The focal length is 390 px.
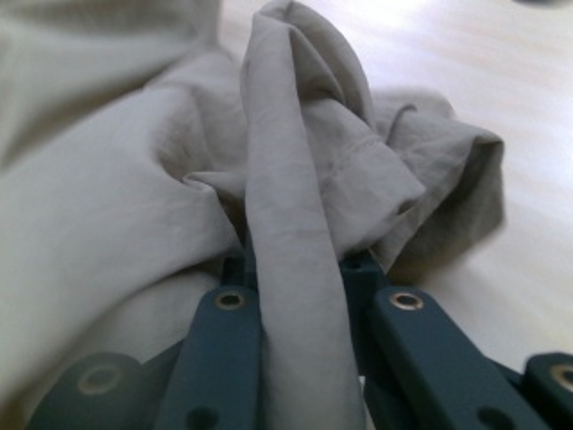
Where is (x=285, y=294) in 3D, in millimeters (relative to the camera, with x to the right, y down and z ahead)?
(0, 15, 72)

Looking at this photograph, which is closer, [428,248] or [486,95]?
[428,248]

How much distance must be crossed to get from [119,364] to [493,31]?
0.318 m

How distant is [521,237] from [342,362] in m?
0.155

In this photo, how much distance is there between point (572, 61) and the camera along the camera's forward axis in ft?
0.841

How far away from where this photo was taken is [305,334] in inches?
2.72

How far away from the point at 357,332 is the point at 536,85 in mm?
238

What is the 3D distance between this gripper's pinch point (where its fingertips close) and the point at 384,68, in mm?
194

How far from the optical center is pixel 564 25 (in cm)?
27.9

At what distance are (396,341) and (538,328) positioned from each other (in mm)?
130

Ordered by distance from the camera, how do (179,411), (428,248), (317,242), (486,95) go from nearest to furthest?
(179,411)
(317,242)
(428,248)
(486,95)

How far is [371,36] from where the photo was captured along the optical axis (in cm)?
28.4

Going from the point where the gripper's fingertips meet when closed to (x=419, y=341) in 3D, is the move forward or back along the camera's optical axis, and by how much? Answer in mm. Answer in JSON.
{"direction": "back", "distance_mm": 48}

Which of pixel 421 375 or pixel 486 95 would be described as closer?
pixel 421 375

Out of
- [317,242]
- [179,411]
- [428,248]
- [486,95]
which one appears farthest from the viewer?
[486,95]

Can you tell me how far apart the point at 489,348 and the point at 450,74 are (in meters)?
0.175

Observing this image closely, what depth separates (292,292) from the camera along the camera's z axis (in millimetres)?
72

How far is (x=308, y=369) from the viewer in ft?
0.219

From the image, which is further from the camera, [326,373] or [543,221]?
[543,221]

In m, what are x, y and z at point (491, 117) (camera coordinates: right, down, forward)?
(0.118, -0.056, 0.231)

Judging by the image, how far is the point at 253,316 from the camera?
6.9 cm

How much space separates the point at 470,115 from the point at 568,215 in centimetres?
7.6

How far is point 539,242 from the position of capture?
0.184 metres

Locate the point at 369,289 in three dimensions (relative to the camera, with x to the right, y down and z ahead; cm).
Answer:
(1.7, 1.6, 8.3)

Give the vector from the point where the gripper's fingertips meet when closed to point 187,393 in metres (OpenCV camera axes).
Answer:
(-0.015, 0.016, -0.061)

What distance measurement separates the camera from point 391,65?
0.865 ft
